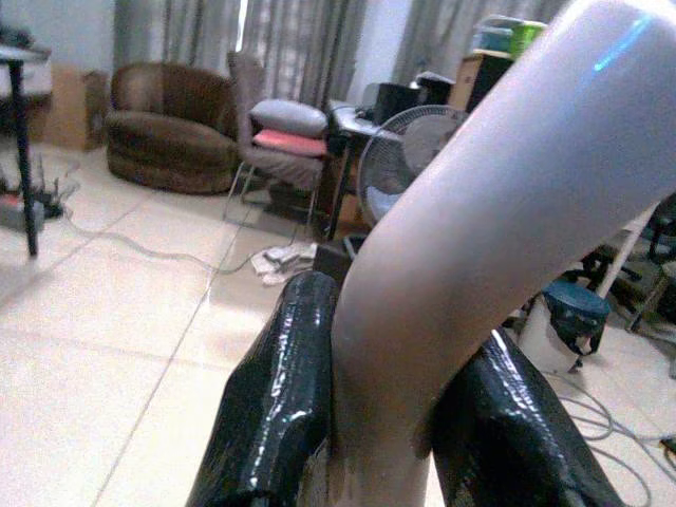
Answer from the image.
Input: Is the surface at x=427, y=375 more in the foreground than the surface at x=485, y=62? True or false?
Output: true
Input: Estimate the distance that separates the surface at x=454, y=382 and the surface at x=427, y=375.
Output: ~7 millimetres
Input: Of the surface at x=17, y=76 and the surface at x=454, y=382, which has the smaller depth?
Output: the surface at x=454, y=382
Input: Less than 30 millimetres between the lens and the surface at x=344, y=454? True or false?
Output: false
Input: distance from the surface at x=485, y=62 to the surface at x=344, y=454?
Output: ~1289 millimetres
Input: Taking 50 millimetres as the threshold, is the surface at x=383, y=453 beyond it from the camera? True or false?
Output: true
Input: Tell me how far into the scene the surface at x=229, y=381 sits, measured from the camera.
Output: ~62 millimetres
